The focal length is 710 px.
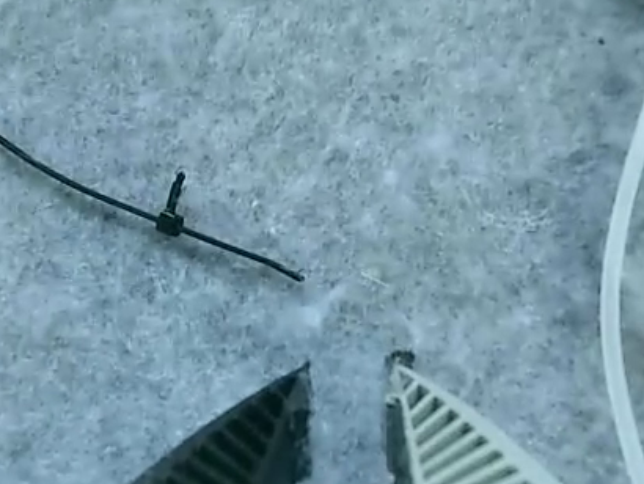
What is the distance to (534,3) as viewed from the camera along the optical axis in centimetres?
14.7

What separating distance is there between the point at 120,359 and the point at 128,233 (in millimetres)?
29

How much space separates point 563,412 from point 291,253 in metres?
0.06

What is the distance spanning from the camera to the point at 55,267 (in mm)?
172

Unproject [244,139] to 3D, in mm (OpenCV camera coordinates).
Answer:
(-18, -23, 162)

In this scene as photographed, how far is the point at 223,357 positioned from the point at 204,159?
46 mm

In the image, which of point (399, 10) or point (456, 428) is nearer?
point (456, 428)

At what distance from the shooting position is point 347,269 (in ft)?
0.49

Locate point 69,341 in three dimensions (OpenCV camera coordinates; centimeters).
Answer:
(-5.9, 2.3, 16.7)

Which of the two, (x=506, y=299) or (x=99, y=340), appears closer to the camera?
(x=506, y=299)

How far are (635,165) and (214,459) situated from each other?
0.09 m

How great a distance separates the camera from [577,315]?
13.2 centimetres

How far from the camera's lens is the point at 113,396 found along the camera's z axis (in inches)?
6.31

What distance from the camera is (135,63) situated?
0.578 ft

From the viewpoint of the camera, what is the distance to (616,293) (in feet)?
0.43

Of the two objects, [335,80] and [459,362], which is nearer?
[459,362]

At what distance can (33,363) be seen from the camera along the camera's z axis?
0.554 ft

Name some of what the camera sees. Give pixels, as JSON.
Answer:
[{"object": "black cable tie", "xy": [171, 217]}]
